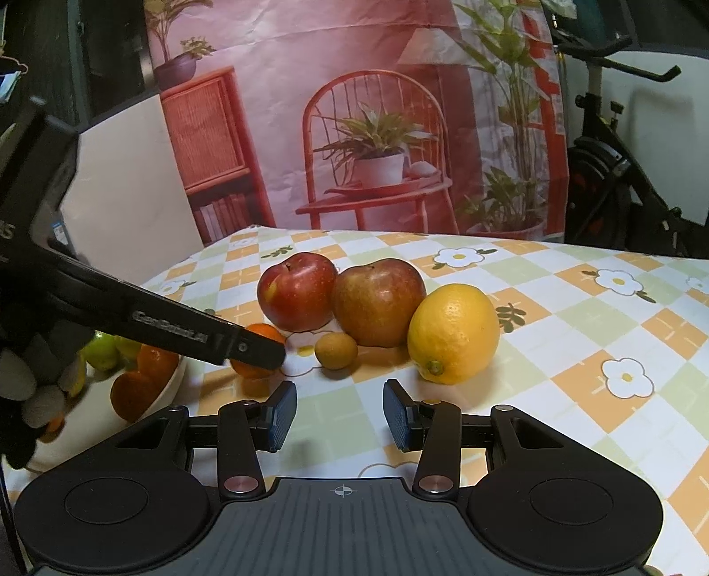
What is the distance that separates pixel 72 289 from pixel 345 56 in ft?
2.89

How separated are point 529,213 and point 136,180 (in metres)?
1.39

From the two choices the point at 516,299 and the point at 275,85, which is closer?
the point at 516,299

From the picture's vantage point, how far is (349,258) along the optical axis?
1.309 ft

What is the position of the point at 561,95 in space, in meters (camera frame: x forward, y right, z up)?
(0.765, 0.763, 0.740)

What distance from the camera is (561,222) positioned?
1.00 metres

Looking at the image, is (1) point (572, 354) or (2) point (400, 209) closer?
(1) point (572, 354)

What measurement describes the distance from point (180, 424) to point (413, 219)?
0.93 meters

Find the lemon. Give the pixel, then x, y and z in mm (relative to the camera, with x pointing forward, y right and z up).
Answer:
[452, 332], at (163, 58, -12)

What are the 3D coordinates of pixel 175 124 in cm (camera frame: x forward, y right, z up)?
(67.4, -42.3, 47.6)

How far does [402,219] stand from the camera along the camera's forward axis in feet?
3.01

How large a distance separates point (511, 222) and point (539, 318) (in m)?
0.91

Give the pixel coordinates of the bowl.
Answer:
(170, 388)

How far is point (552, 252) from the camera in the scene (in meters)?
0.31

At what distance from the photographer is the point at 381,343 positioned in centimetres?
22.0

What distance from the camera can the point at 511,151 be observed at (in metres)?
0.86

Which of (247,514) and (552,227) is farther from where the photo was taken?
(552,227)

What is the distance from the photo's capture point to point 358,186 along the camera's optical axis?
2.802 ft

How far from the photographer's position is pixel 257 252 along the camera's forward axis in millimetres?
488
